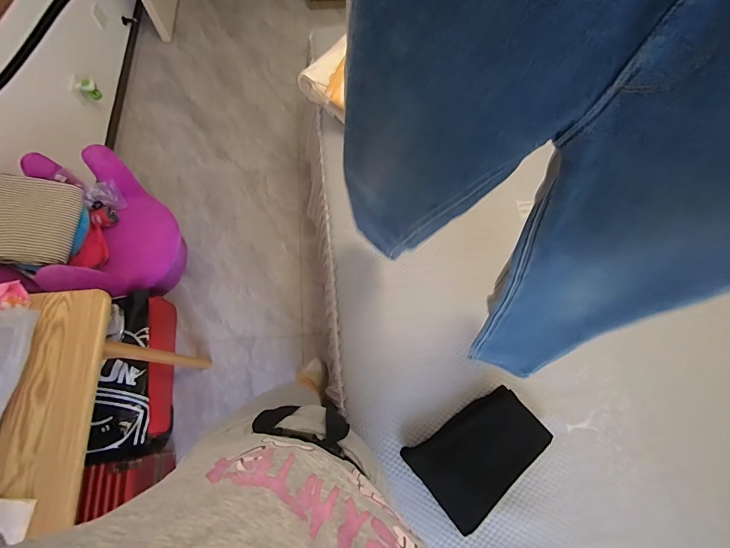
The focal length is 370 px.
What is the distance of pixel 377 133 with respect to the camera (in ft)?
1.38

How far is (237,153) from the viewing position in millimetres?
1712

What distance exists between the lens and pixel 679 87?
0.23 m

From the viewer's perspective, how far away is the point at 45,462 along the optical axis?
0.65m

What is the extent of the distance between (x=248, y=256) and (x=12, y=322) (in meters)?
0.84

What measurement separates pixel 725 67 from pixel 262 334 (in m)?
1.41

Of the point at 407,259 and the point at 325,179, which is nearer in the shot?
the point at 407,259

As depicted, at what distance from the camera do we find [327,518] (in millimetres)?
239

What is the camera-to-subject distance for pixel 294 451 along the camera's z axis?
0.26 metres

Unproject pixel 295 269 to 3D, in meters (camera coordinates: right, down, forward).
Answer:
(-0.277, -0.020, 1.455)

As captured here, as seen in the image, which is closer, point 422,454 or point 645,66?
point 645,66

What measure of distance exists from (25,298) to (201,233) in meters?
0.81

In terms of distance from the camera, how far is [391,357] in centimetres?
90.1

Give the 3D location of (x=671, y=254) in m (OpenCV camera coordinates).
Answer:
(0.276, -0.019, 0.343)

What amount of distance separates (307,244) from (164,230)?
53.8 centimetres

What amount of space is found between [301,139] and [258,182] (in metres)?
0.27

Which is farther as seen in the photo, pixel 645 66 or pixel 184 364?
pixel 184 364

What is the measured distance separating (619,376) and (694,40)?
0.90 meters

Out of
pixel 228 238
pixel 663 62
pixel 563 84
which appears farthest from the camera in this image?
pixel 228 238

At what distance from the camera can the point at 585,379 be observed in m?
0.90

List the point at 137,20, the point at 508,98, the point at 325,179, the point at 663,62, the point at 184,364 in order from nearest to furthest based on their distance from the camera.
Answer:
1. the point at 663,62
2. the point at 508,98
3. the point at 325,179
4. the point at 184,364
5. the point at 137,20

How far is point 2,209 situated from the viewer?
95.0 cm

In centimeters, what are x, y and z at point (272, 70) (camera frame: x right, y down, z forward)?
(-47.8, -104.7, 184.4)
